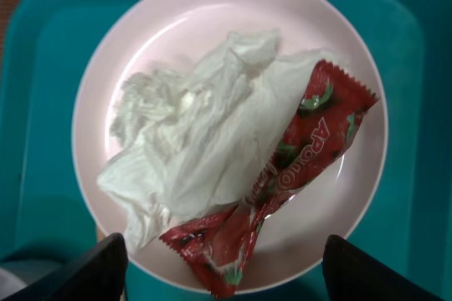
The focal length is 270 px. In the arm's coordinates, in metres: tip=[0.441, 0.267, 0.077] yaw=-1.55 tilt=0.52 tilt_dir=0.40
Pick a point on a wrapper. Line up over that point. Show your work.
Wrapper: at (213, 241)
Spot straight below the gripper: (241, 223)
Offset right in the picture ≈ -0.016 m
Offset up in the picture ≈ -0.012 m
Picture right, in the arm's axes = (cos(yaw), sin(yaw)) = (cos(-1.55), sin(-1.55)) = (0.021, -1.000)
Picture up, in the arm's axes = (-sin(yaw), cos(yaw)) = (1.000, 0.021)
Move = offset right × picture right + offset up × picture up = -0.016 × (0.021, -1.000) + (-0.012) × (1.000, 0.021) = (-0.012, 0.016) m
Target = tip + move = (0.441, 0.267) + (-0.012, 0.016) = (0.429, 0.283) m
Length of the move = √((-0.012)² + 0.016²) = 0.02000 m
Lined up already (within 0.02 m)? 0.02000 ≥ 0.02, so no
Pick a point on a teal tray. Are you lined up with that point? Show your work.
Teal tray: at (416, 32)
Spot straight below the gripper: (241, 223)
Offset right in the picture ≈ 0.093 m
Offset up in the picture ≈ 0.103 m
Picture right, in the arm's axes = (cos(yaw), sin(yaw)) = (cos(-1.55), sin(-1.55)) = (0.021, -1.000)
Picture up, in the arm's axes = (-sin(yaw), cos(yaw)) = (1.000, 0.021)
Move = offset right × picture right + offset up × picture up = 0.093 × (0.021, -1.000) + 0.103 × (1.000, 0.021) = (0.105, -0.091) m
Target = tip + move = (0.441, 0.267) + (0.105, -0.091) = (0.546, 0.176) m
Length of the move = √(0.105² + (-0.091)²) = 0.139 m
Lined up (within 0.02 m)? 0.139 ≥ 0.02, so no
